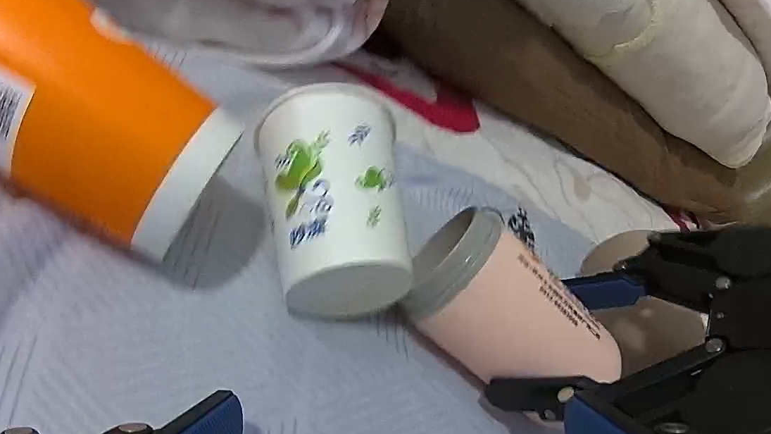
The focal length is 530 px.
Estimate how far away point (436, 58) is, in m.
0.45
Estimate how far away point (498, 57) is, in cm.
44.5
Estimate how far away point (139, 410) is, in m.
0.16
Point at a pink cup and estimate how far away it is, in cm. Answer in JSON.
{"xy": [484, 298], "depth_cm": 21.7}
